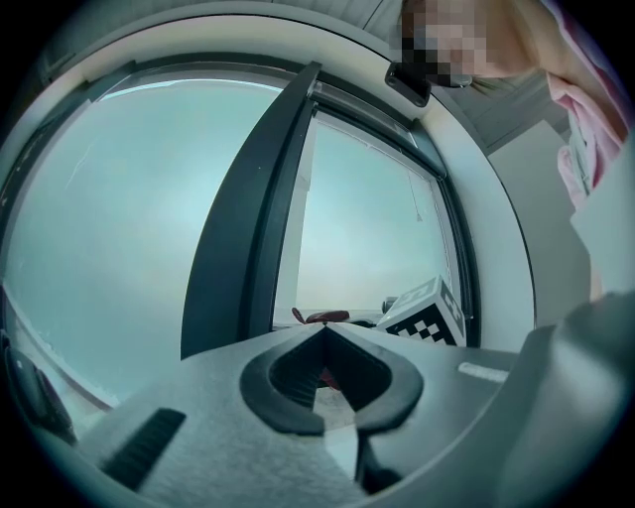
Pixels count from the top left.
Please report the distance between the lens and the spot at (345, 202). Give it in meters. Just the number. 0.443
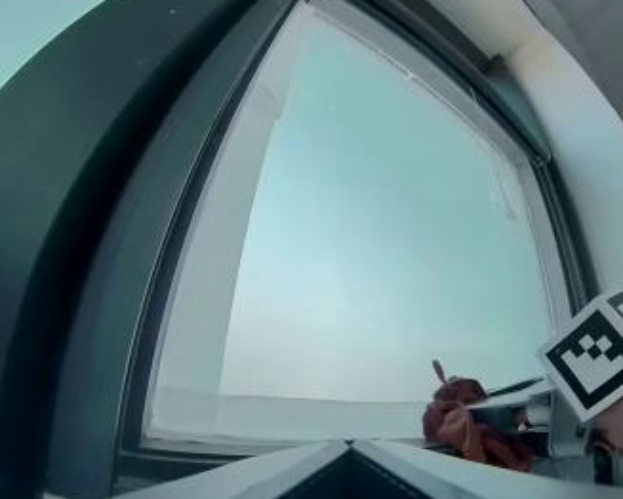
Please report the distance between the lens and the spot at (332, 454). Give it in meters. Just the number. 0.083
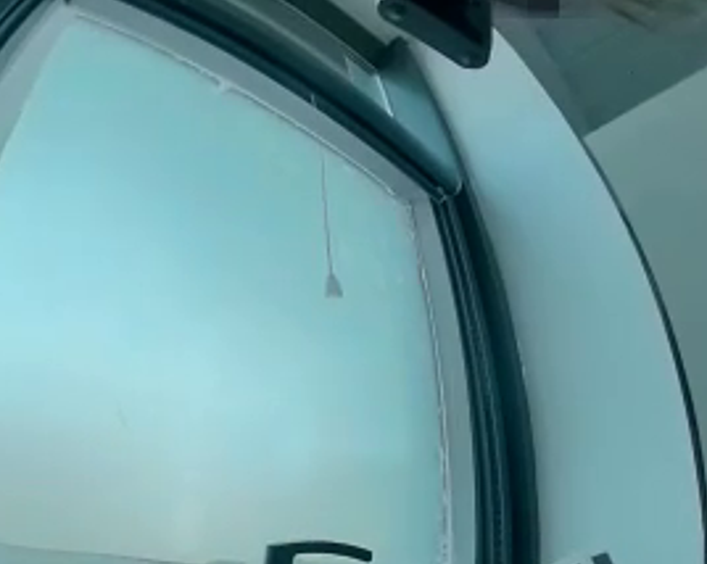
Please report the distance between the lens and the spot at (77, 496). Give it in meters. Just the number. 0.221
